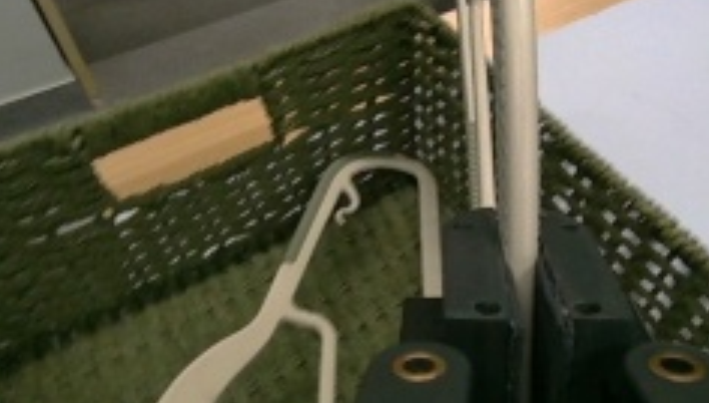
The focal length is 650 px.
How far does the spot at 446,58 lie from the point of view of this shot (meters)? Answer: Somewhere near 0.324 meters.
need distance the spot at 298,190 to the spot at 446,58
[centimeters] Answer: Just about 11.6 centimeters.
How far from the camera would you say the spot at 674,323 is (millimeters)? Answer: Approximately 237 millimeters.
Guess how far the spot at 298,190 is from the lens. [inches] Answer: Approximately 15.0 inches.
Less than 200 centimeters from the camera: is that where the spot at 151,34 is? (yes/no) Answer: Yes.
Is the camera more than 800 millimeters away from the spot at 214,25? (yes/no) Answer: Yes.
